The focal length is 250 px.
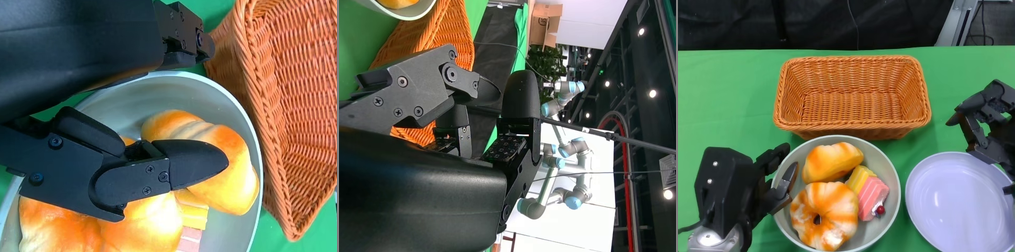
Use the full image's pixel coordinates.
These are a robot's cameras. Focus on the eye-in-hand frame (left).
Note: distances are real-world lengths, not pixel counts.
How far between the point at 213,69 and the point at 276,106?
14.8 cm

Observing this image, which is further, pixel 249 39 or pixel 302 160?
pixel 302 160

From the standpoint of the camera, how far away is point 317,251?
0.54 metres

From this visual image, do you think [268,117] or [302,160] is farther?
[302,160]

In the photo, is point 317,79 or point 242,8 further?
point 317,79

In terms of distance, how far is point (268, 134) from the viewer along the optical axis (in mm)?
229

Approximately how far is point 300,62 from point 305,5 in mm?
71

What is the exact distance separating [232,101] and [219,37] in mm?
81

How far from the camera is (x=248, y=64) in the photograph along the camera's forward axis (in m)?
0.20

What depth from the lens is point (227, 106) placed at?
19.9 centimetres

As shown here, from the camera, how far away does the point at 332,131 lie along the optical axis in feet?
1.18

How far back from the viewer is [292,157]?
0.39 m

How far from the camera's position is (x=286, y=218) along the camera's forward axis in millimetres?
273

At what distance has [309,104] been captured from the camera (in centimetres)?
35.8

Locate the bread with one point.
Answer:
(233, 181)

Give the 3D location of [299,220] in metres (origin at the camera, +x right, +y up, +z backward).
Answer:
(0.169, -0.122, -0.312)

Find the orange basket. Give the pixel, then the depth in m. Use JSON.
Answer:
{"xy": [291, 93], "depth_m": 0.362}

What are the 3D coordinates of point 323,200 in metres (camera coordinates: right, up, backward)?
(0.217, -0.104, -0.338)

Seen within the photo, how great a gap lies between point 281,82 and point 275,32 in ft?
0.23
